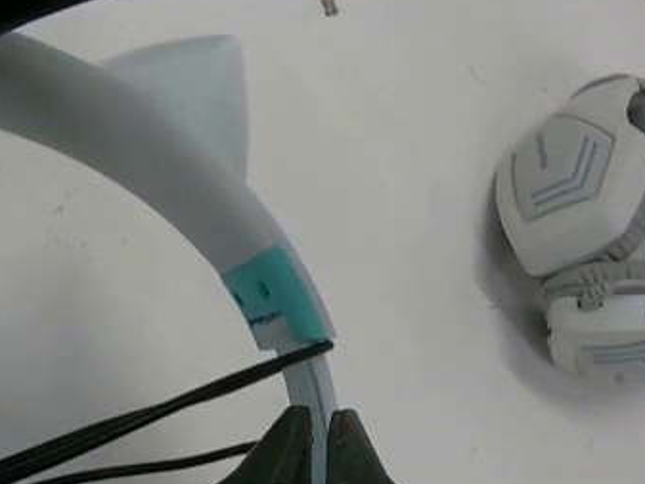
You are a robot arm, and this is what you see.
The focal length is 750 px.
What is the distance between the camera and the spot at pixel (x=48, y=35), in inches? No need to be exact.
Approximately 13 inches.
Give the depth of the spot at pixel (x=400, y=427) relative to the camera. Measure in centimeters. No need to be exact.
Around 39 centimeters.
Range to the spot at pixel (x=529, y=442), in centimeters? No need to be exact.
The spot at pixel (x=529, y=442) sits about 44 centimeters away.
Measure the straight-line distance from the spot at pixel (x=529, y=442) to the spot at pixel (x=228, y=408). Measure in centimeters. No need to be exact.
approx 20 centimeters
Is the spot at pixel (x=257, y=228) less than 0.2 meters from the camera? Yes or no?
Yes.
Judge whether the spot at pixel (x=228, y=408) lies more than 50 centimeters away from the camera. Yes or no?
No.
